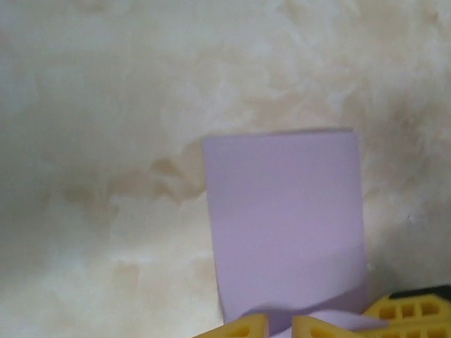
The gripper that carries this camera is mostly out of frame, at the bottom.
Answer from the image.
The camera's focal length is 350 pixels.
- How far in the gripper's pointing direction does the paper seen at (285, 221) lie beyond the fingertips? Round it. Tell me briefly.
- Roughly 10 centimeters.
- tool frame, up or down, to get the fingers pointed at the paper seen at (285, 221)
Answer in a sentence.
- You'd move down.
